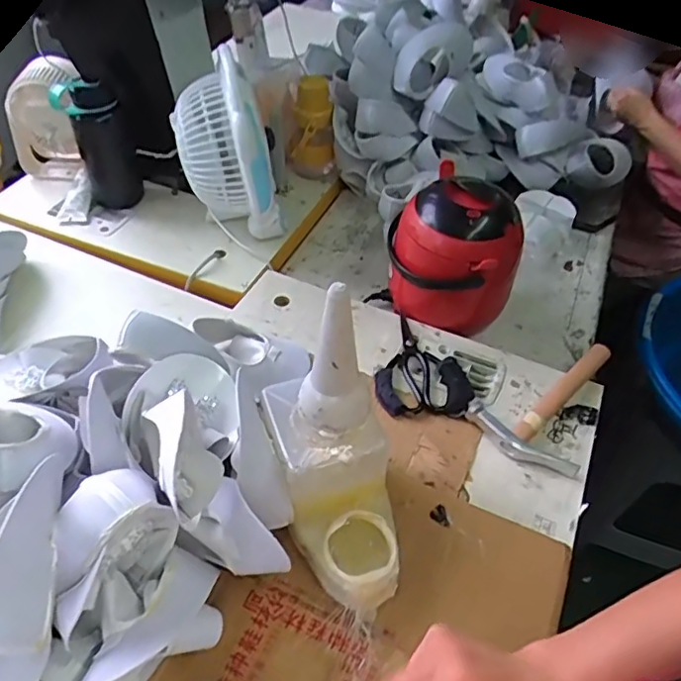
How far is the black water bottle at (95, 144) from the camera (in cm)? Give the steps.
Edge pixels: (72, 79), (130, 208)
True size ≈ 23.8 cm
Size in pixels = sqrt((130 - 72)^2 + (208 - 79)^2) = 141 px
Focal length ≈ 580 px
Depth = focal length * true size / size in pixels = 580 * 23.8 / 141 = 97.9 cm
